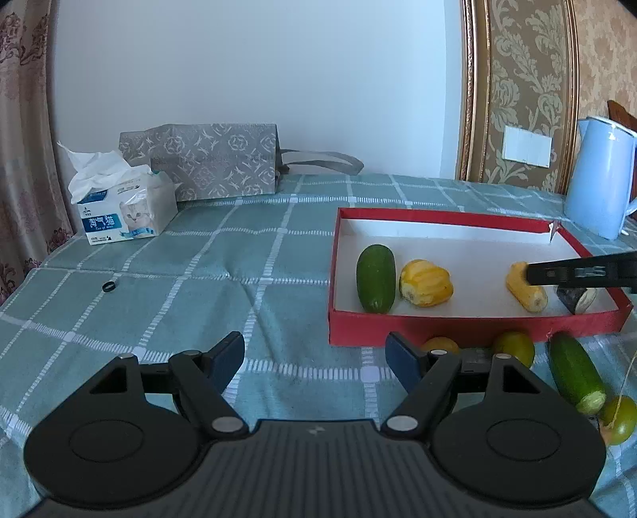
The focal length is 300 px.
[INFO] red box pixel: x=458, y=325
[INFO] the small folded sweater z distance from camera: not visible
[INFO] pixel of the grey patterned bag: x=207, y=159
[INFO] tissue box (x, y): x=127, y=209
[INFO] green cucumber pixel: x=375, y=278
